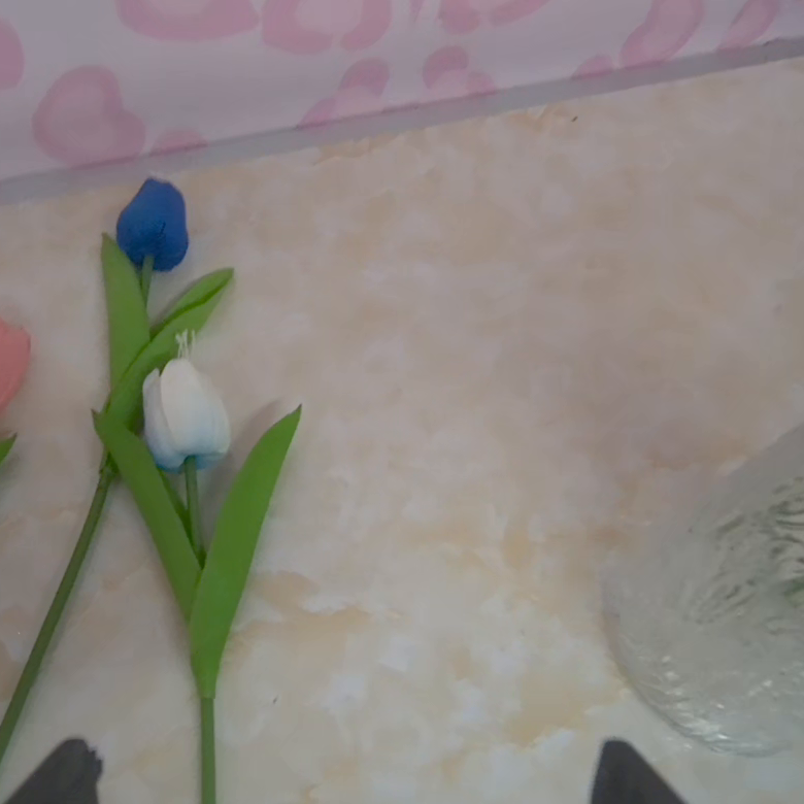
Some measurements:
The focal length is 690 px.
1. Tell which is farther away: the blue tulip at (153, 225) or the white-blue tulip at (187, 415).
blue tulip
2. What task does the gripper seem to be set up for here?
It seems to be picking up artificial flowers, perhaps to put them in the clear container.
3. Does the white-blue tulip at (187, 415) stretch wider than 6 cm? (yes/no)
no
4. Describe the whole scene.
Artificial tulips with green stems and leaves lie on the left of a beige, marble-patterned surface, with a pinkish-red bloom partly cut off at the left edge. A clear, textured container is partly visible on the right, and a pale covering with pink heart shapes runs along the top. Dark gripper tips show at the bottom.
